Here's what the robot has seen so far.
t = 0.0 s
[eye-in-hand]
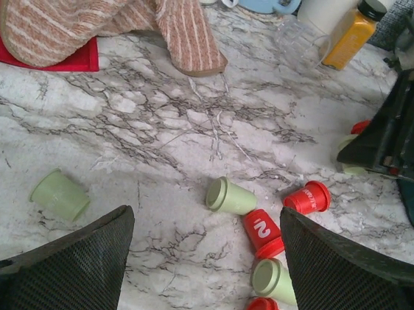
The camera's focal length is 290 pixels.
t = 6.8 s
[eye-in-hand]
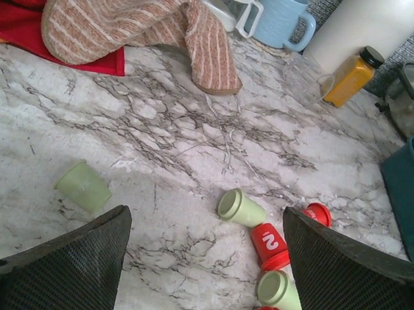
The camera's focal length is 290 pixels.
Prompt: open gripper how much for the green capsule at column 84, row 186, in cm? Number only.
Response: 3.8

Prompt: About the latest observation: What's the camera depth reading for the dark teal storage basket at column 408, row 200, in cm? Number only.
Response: 42.5

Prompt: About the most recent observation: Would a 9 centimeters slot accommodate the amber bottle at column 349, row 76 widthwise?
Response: yes

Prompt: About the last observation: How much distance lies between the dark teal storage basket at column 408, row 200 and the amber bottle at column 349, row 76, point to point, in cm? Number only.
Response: 22.6

